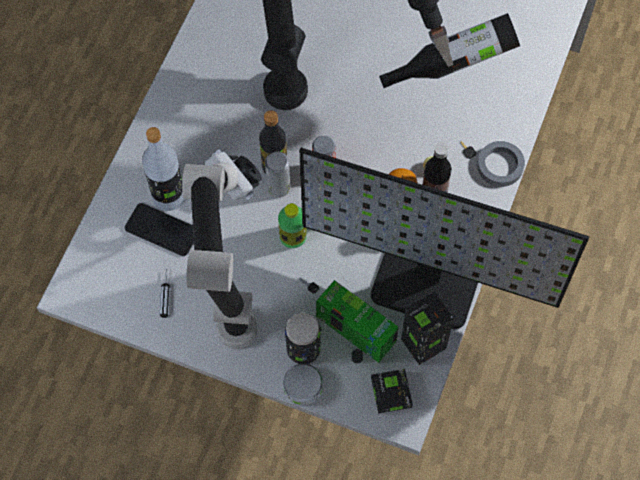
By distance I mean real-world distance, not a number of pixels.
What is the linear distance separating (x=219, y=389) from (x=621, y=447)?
1.094 m

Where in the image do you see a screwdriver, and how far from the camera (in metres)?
(164, 299), 2.935 metres

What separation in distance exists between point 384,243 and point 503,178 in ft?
1.251

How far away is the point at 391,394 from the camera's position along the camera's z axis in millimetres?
2836

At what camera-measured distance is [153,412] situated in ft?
11.822

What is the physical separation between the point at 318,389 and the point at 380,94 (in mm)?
760

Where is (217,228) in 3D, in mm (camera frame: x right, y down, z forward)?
(-188, -21, 2435)

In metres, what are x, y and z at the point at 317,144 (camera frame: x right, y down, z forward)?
(-0.006, -0.213, 2.962)

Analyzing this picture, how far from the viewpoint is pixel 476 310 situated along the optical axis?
371.9cm

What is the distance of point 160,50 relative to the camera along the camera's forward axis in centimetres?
407.3

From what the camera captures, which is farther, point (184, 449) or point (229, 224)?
point (184, 449)

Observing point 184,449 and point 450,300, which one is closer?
point 450,300

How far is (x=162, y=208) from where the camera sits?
3.037 metres

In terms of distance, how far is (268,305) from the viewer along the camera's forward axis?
2.949m

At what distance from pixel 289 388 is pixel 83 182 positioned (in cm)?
132.0

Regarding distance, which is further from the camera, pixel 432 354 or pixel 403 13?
pixel 403 13

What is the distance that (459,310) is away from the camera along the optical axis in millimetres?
2931

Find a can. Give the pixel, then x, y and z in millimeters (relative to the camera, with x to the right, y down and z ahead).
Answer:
(277, 174), at (-94, -145, 2946)

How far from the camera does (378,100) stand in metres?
3.162
